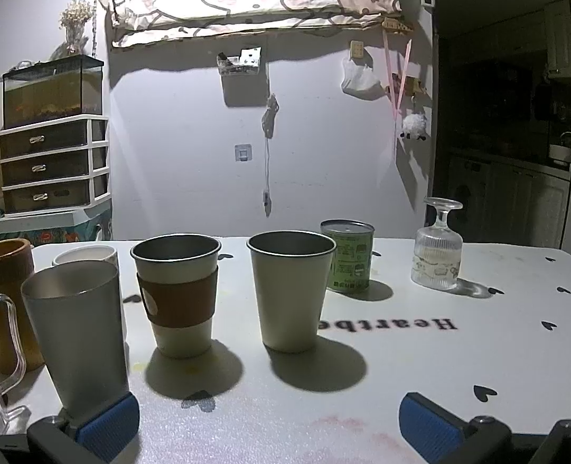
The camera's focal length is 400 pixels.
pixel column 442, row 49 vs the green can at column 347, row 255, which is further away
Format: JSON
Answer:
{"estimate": "pixel column 442, row 49"}
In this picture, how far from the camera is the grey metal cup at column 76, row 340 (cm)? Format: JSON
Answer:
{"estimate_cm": 22.9}
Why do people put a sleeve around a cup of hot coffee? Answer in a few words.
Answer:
To protect their fingers from heat
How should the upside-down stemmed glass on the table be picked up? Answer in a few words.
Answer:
Gently, around its wide body
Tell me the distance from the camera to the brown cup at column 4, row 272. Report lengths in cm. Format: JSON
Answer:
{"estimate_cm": 27.6}
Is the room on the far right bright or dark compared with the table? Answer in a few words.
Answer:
Much darker than the table
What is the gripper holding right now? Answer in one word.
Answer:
Nothing
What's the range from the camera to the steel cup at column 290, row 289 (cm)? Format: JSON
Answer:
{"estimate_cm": 33.8}
